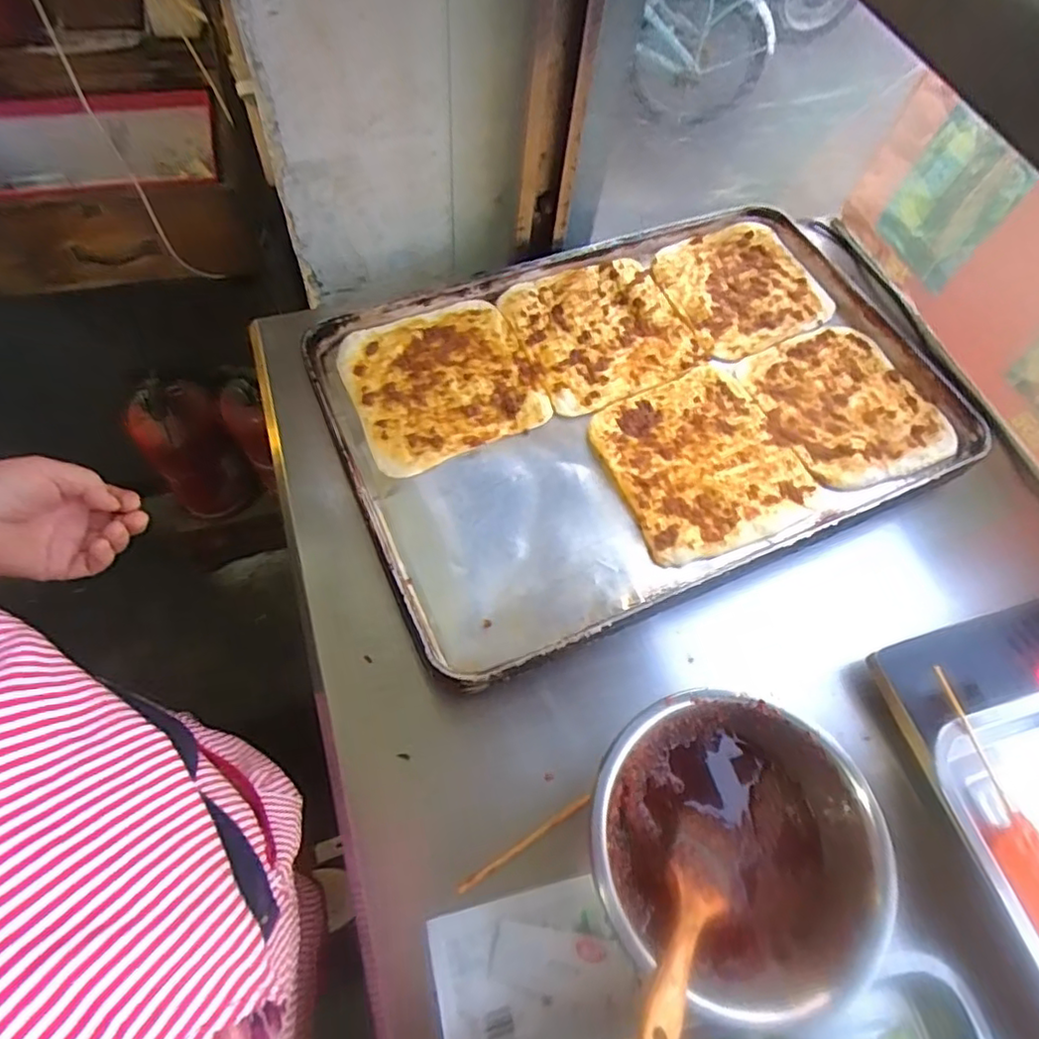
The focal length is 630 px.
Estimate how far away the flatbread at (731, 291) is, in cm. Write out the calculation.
Endpoints: (651, 265), (834, 311)
True size ≈ 22.0 cm
Size in pixels = √((834 - 651)² + (311 - 265)²) = 189 px
Distance = focal length · true size / size in pixels = 630 · 22.0 / 189 = 73.3 cm
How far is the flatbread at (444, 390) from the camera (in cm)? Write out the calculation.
Endpoints: (355, 410), (518, 345)
True size ≈ 17.8 cm
Size in pixels = √((518 - 355)² + (410 - 345)²) = 175 px
Distance = focal length · true size / size in pixels = 630 · 17.8 / 175 = 64.1 cm
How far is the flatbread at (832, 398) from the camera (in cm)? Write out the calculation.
Endpoints: (788, 339), (903, 477)
True size ≈ 18.8 cm
Size in pixels = √((903 - 788)² + (477 - 339)²) = 180 px
Distance = focal length · true size / size in pixels = 630 · 18.8 / 180 = 65.8 cm
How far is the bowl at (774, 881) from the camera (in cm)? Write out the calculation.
Endpoints: (745, 692), (745, 1031)
True size ≈ 24.2 cm
Size in pixels = 1031 - 692 = 339 px
Distance = focal length · true size / size in pixels = 630 · 24.2 / 339 = 45.0 cm
